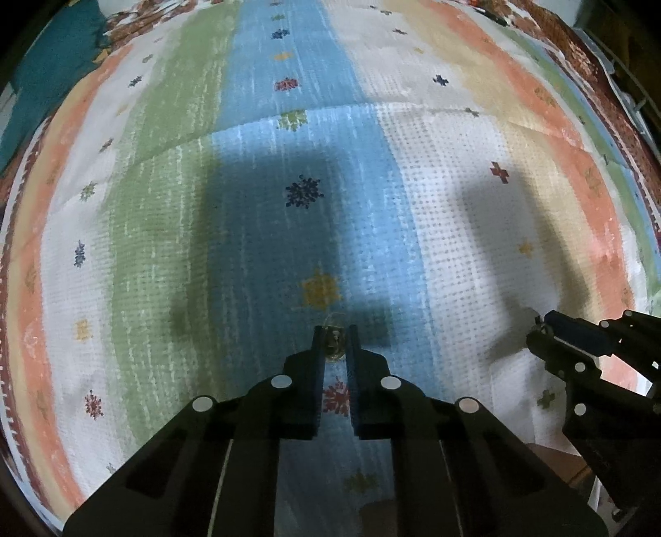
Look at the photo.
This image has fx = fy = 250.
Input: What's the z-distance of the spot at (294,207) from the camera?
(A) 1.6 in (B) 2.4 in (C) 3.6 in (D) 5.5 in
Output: (D)
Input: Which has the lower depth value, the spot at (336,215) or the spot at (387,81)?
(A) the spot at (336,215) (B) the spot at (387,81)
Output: (A)
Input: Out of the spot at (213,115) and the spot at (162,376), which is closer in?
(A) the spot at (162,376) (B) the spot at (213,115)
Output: (A)
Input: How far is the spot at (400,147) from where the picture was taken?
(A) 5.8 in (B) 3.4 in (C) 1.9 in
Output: (A)
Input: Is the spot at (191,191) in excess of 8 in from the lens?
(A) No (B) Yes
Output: (A)
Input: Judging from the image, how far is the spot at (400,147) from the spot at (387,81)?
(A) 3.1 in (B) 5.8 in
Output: (A)
